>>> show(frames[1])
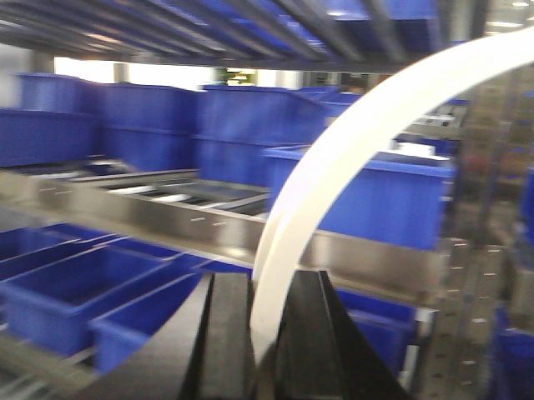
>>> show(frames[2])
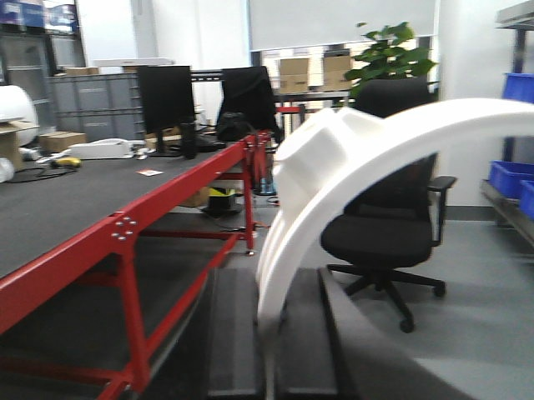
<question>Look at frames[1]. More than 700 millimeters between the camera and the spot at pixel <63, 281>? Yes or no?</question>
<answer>Yes.</answer>
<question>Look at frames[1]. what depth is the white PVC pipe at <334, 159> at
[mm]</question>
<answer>About 86 millimeters.</answer>
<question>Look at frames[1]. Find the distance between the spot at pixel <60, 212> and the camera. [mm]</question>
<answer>About 975 millimeters.</answer>
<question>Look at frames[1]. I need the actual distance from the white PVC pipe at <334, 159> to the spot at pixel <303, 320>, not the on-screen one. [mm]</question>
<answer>About 36 millimeters.</answer>
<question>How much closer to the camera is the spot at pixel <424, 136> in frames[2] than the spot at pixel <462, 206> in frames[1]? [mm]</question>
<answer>721 millimeters.</answer>
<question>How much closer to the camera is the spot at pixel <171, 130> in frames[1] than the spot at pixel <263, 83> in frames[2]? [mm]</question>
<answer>1310 millimeters.</answer>
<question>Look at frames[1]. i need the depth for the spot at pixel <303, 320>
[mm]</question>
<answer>About 91 millimeters.</answer>
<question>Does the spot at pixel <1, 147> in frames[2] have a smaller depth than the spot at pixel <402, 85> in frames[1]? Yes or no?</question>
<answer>No.</answer>
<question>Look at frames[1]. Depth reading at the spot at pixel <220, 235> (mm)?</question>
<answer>About 860 millimeters.</answer>
